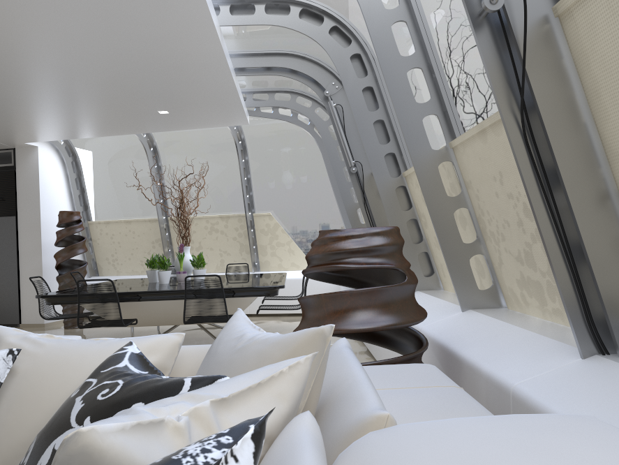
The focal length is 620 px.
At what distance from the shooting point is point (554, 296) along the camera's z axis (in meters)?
2.91

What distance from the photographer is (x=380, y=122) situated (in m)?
5.35

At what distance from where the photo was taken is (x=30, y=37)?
4984 millimetres

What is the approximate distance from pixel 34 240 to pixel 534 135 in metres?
9.37

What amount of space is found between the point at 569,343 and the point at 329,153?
615cm

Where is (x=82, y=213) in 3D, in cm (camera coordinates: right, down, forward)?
(-406, -33, 1109)

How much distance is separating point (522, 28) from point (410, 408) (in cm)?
131

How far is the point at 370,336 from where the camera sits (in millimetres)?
3362

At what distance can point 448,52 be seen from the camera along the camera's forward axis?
3421 millimetres

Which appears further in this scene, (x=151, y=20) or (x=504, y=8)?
(x=151, y=20)

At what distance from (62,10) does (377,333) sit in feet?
10.6

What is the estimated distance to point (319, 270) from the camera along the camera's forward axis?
2.89 metres

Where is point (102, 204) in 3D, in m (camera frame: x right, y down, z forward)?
(-3.66, -0.50, 11.00)

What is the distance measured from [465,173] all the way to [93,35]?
3.23 meters

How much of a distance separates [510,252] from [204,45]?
3.32m

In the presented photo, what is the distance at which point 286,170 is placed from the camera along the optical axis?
10.2m

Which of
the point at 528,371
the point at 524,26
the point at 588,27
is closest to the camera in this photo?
the point at 588,27

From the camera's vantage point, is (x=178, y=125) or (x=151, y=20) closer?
(x=151, y=20)

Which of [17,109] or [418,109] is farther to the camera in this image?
[17,109]

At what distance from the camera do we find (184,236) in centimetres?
776

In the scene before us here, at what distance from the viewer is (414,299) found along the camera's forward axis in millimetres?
2981

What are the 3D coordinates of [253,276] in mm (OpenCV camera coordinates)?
(-762, 596, 8445)

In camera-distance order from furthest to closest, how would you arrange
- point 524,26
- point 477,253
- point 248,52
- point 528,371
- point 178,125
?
point 178,125
point 248,52
point 477,253
point 528,371
point 524,26
